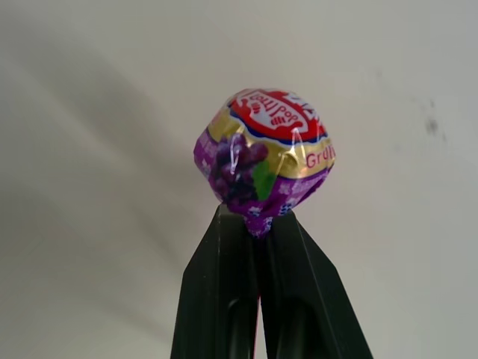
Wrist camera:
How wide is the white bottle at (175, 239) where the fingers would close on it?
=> White bottle not visible
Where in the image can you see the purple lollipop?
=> (263, 152)
